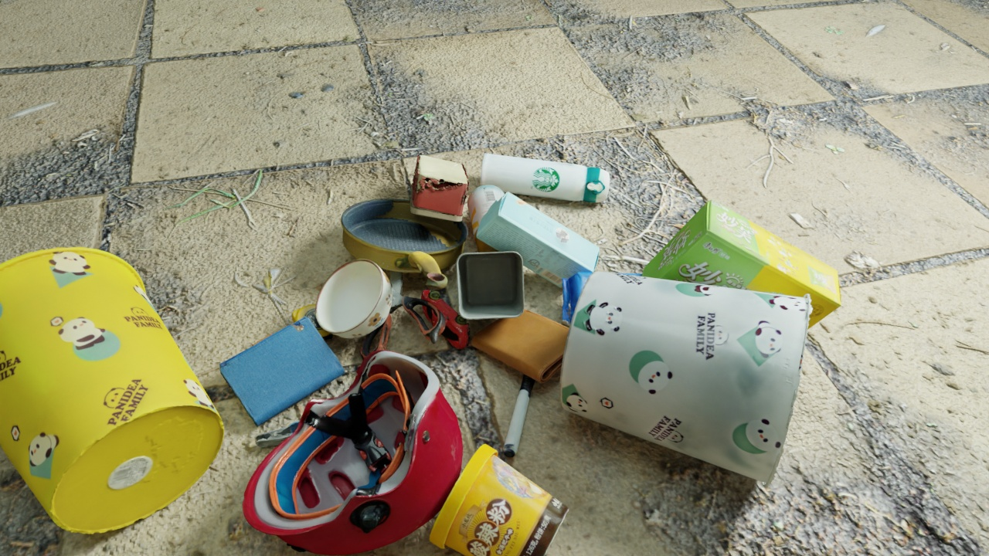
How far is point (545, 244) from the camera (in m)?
1.034
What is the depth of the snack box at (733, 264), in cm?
95.8
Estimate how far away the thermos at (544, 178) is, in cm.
125.4
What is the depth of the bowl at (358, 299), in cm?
98.6
